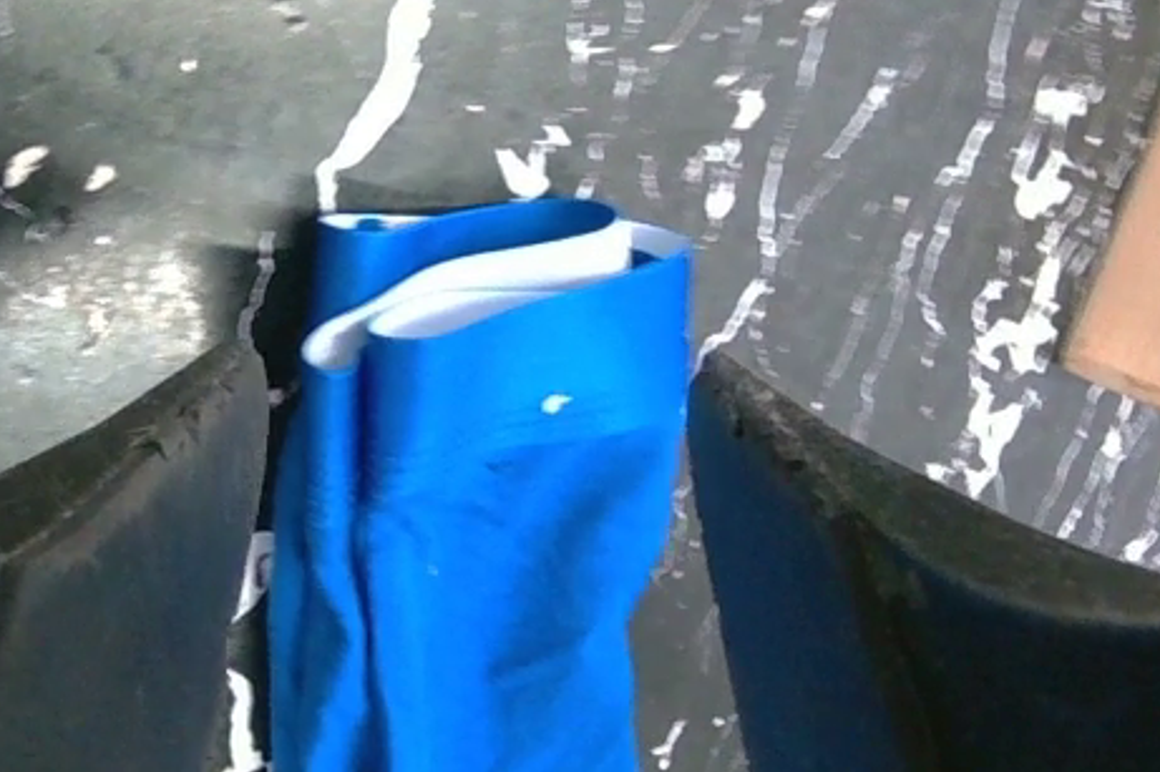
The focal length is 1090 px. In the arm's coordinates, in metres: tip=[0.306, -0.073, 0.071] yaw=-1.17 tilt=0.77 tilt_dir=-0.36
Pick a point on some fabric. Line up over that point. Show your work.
Fabric: at (489, 413)
Spot straight below the gripper: (328, 265)
Error right in the image ≈ 0.020 m
Error up in the image ≈ -0.026 m
Image right, in the arm's axes = (cos(yaw), sin(yaw)) = (cos(-1.17), sin(-1.17)) = (0.390, -0.921)
Image up, in the arm's axes = (-sin(yaw), cos(yaw)) = (0.921, 0.390)
Move = error right × image right + error up × image up = 0.020 × (0.390, -0.921) + (-0.026) × (0.921, 0.390) = (-0.016, -0.029) m
Goal = tip + move = (0.306, -0.073) + (-0.016, -0.029) = (0.290, -0.102) m
Distance to move = √((-0.016)² + (-0.029)²) = 0.033 m
Lined up already (within 0.02 m)? 0.033 ≥ 0.02, so no
